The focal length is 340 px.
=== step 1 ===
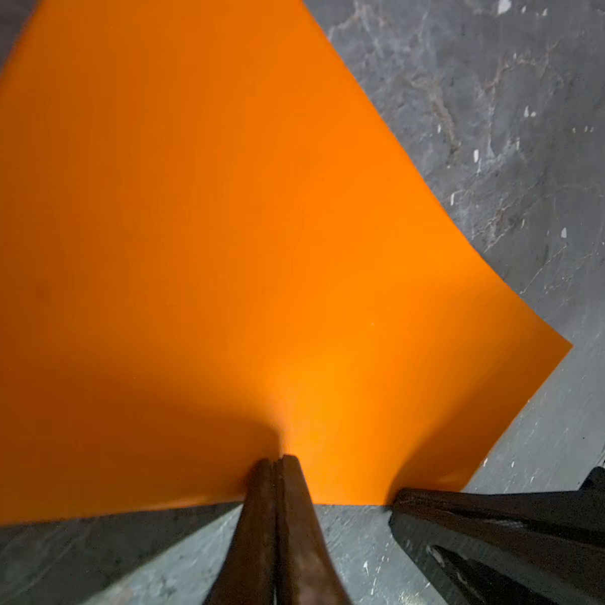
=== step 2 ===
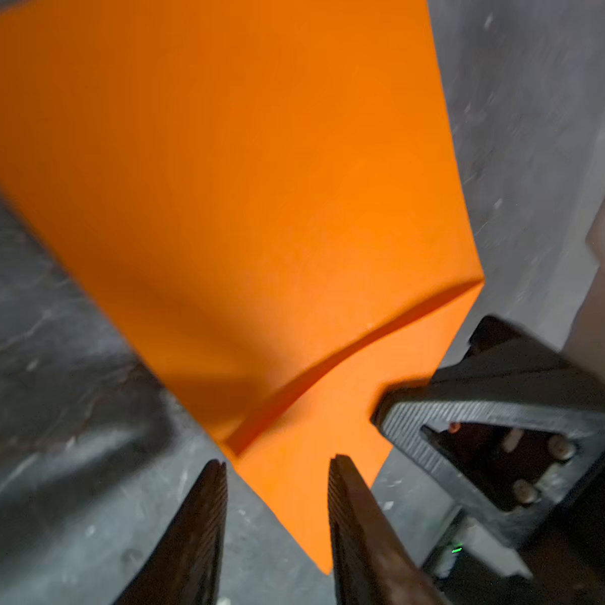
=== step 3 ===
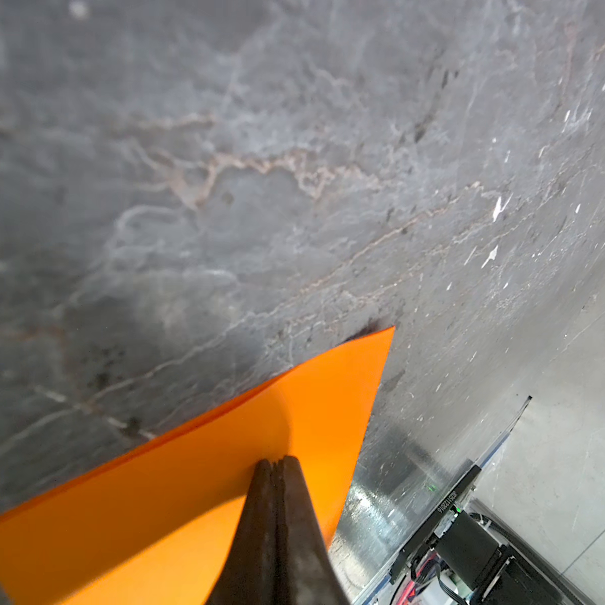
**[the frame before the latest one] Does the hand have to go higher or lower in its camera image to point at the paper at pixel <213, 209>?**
Up.

